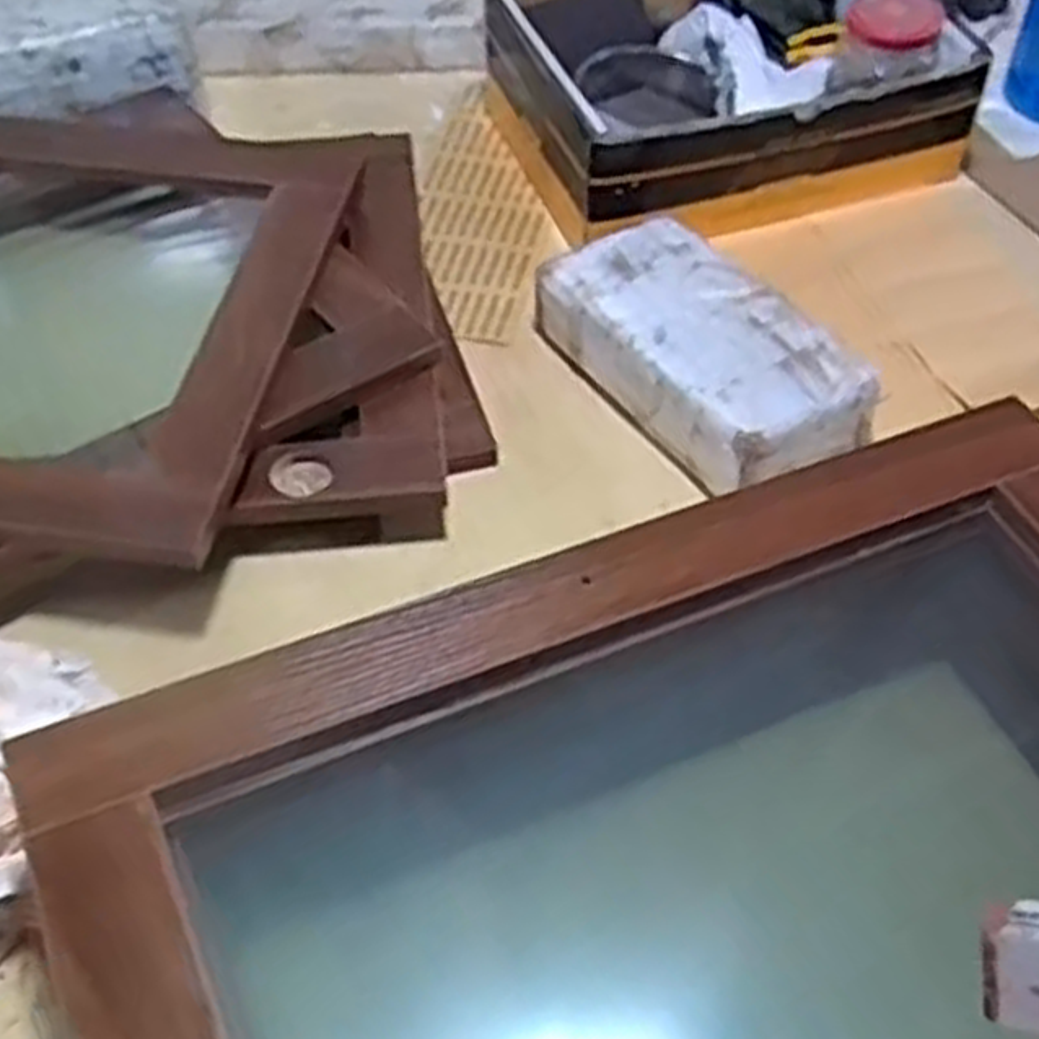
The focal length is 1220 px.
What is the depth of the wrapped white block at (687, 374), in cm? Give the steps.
Edge pixels: (585, 244), (828, 459)
Physical span ≈ 19.9 cm
Span in the image = √((828 - 585)² + (459 - 244)²) = 324 px
Distance = focal length × physical span / span in the image = 1220 × 19.9 / 324 = 74.9 cm
